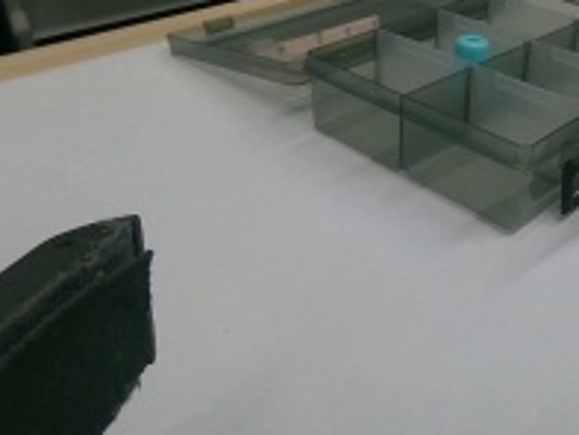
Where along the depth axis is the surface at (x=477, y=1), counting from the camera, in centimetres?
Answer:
37.0 cm
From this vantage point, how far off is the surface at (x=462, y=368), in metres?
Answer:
0.201 m
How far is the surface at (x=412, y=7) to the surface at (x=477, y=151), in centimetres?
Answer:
26.3 cm
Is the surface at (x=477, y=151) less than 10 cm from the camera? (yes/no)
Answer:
no
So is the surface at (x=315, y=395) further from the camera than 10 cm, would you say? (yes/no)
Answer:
yes
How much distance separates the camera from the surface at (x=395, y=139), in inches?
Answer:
11.4 in
